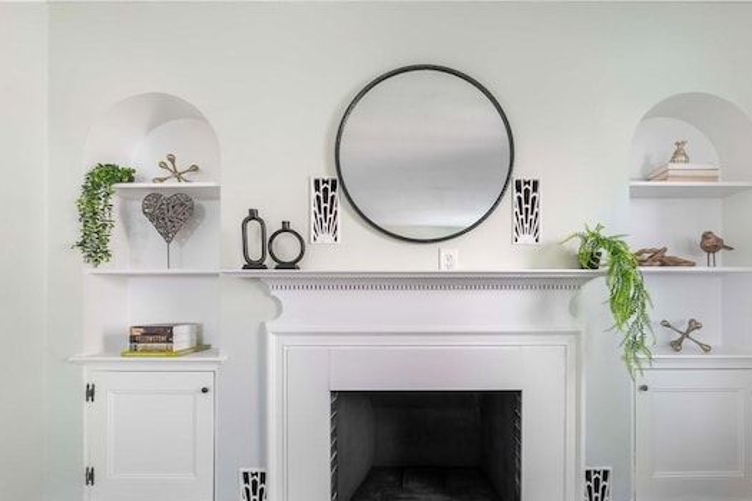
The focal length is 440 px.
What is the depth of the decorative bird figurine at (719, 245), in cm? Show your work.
Endpoints: (707, 231), (714, 266)
Actual size ~ 18.9 cm
Size in pixels = sqrt((714 - 707)**2 + (266 - 231)**2) = 36 px
Distance = focal length * actual size / size in pixels = 440 * 18.9 / 36 = 231.0 cm
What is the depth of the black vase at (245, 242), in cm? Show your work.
Endpoints: (253, 208), (254, 269)
Actual size ~ 27.9 cm
Size in pixels = sqrt((254 - 253)**2 + (269 - 208)**2) = 61 px
Distance = focal length * actual size / size in pixels = 440 * 27.9 / 61 = 201.2 cm
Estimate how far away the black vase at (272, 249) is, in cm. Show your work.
Endpoints: (286, 220), (286, 269)
Actual size ~ 22.9 cm
Size in pixels = 269 - 220 = 49 px
Distance = focal length * actual size / size in pixels = 440 * 22.9 / 49 = 205.6 cm
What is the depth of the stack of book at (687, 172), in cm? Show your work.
Endpoints: (649, 175), (719, 175)
Actual size ~ 35.4 cm
Size in pixels = 719 - 649 = 70 px
Distance = focal length * actual size / size in pixels = 440 * 35.4 / 70 = 222.5 cm
